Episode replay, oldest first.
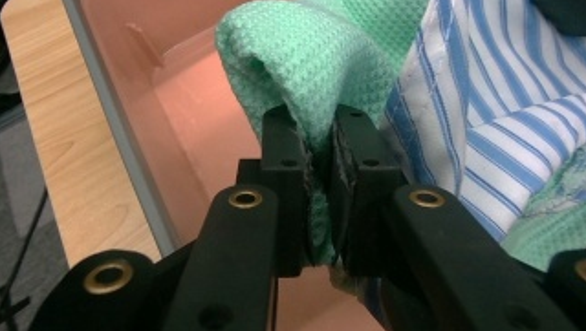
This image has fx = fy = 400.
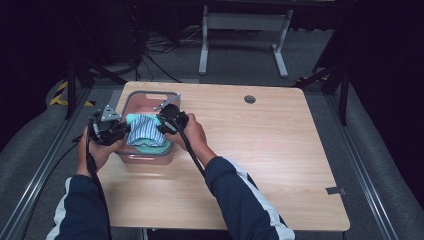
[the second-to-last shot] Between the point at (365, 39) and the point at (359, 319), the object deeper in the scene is the point at (359, 319).
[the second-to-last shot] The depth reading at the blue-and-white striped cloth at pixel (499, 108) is 11.0 centimeters.
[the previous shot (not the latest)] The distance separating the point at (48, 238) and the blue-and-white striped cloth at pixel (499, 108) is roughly 110.3 centimeters.
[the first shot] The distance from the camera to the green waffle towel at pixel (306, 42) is 9.7 centimeters.
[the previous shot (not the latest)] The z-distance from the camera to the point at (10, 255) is 96.8 centimeters.
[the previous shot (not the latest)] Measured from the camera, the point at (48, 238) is 97.1 centimeters away.
